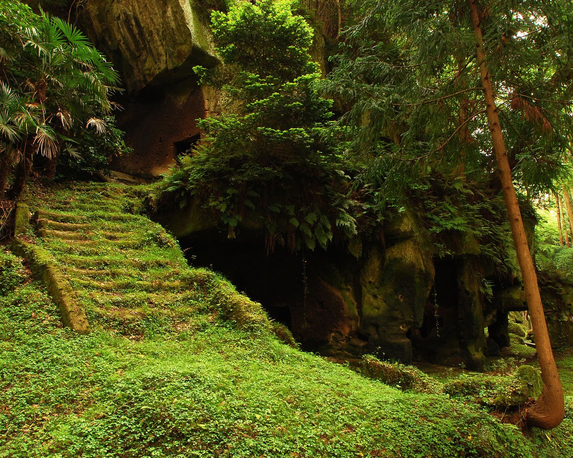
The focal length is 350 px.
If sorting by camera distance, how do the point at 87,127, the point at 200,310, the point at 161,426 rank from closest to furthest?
the point at 161,426 → the point at 200,310 → the point at 87,127

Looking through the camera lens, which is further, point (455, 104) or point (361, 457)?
point (455, 104)

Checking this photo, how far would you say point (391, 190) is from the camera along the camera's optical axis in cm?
643

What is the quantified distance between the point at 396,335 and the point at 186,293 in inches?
239

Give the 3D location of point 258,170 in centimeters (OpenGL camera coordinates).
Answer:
(-71, 149, -893)

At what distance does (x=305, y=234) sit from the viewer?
9.55 meters

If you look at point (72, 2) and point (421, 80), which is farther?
point (72, 2)

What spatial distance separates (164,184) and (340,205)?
5.09 m

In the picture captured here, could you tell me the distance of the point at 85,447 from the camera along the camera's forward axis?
10.4 feet

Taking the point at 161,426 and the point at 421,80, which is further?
the point at 421,80

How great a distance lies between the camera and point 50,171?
10508 millimetres

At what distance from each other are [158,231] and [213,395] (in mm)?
5926

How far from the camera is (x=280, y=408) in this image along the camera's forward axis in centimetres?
420

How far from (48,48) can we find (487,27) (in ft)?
29.1

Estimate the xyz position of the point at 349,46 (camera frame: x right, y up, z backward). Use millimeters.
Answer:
(1724, 5011, -9586)

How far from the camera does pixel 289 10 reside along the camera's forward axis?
881cm

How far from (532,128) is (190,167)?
775cm

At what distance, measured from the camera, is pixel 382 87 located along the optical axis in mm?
6176

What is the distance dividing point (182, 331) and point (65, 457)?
3.05 metres

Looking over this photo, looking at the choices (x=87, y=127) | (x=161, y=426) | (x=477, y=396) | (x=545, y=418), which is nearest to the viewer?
(x=161, y=426)

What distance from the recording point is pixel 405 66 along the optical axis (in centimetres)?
608

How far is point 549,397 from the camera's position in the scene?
4.66 m

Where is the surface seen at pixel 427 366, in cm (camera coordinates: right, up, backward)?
(459, -449, -1141)
